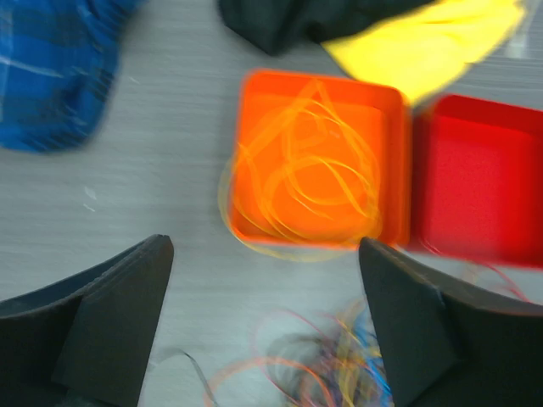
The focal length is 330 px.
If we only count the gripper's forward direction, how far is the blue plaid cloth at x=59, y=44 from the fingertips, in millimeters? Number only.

304

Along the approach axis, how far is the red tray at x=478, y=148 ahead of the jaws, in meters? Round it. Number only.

0.25

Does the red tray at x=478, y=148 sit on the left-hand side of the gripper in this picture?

No.

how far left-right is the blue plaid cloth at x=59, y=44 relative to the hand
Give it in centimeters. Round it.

left 24

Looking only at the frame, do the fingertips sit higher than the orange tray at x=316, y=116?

No.

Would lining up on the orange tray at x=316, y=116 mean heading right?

Yes.

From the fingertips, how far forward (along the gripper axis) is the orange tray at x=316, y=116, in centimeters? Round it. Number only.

26

